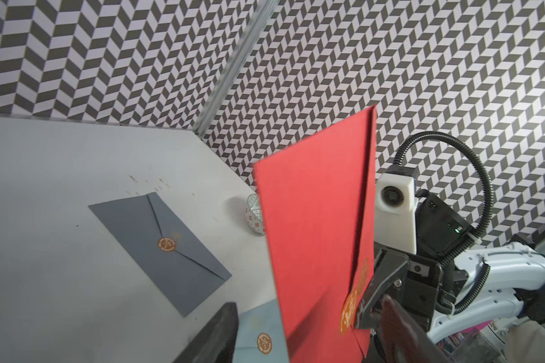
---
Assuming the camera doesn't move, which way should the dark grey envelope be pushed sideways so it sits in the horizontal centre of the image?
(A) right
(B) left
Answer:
A
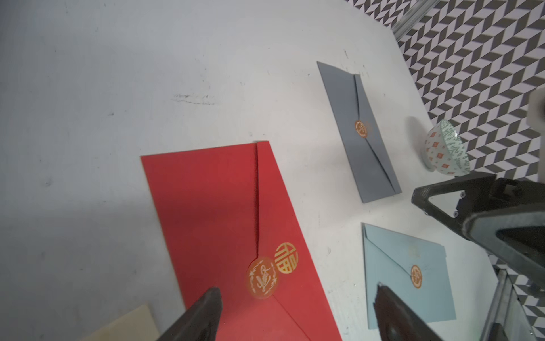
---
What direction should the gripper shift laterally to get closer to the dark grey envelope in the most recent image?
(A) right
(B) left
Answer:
A
